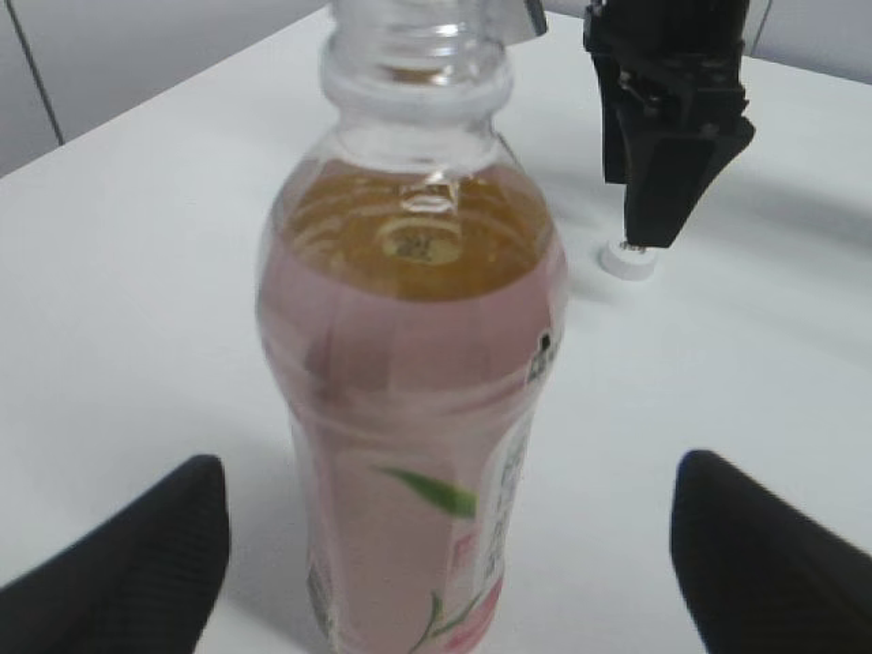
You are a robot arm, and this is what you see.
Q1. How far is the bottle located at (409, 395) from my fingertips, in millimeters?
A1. 21mm

